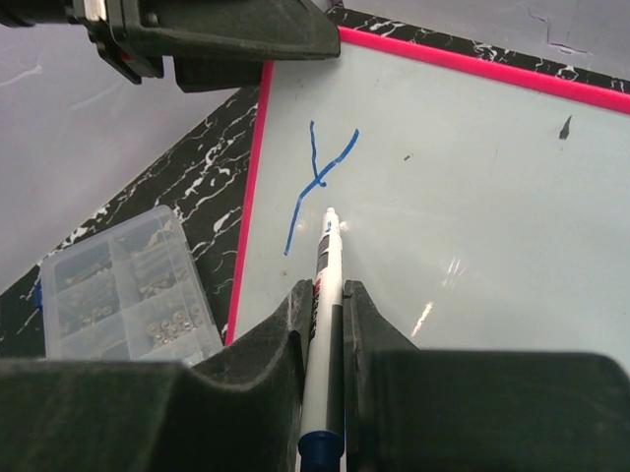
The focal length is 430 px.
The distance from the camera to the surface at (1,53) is 0.43 metres.
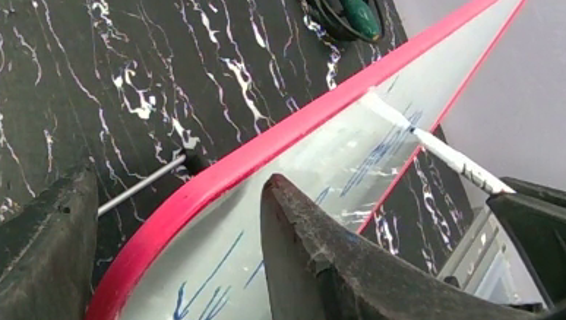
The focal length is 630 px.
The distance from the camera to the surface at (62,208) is 0.11 metres.
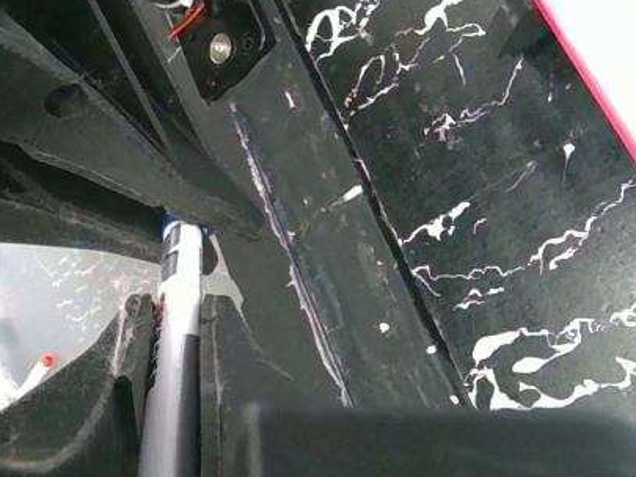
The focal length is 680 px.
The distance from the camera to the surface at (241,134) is 0.45 metres.
